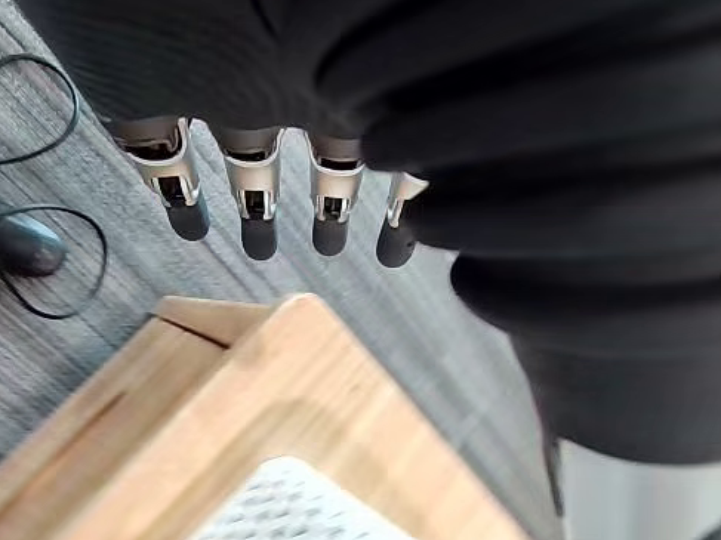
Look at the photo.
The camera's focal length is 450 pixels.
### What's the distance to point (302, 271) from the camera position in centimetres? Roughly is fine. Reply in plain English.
About 70 centimeters from the camera.

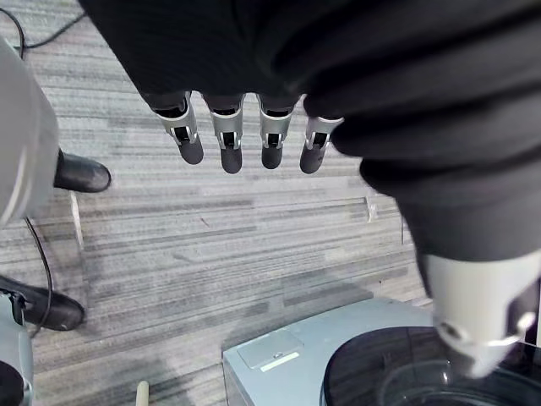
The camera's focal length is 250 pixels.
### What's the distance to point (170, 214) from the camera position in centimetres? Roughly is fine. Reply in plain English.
About 61 centimeters from the camera.

